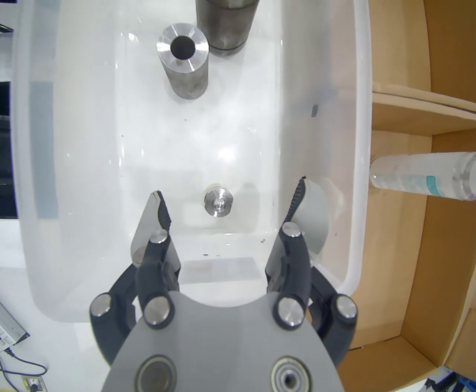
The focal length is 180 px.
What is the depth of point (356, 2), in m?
0.092
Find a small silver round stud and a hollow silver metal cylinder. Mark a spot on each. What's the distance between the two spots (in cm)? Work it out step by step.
Small silver round stud: at (218, 202), depth ≈ 15.4 cm
Hollow silver metal cylinder: at (181, 67), depth ≈ 12.7 cm
Difference across the image ≈ 10.4 cm
Depth difference = 15.4 − 12.7 = 2.7 cm
Distance = √(difference across the image² + depth difference²) = √(10.4² + 2.7²) = 10.7 cm
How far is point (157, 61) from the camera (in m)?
0.169
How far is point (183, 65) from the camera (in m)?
0.127
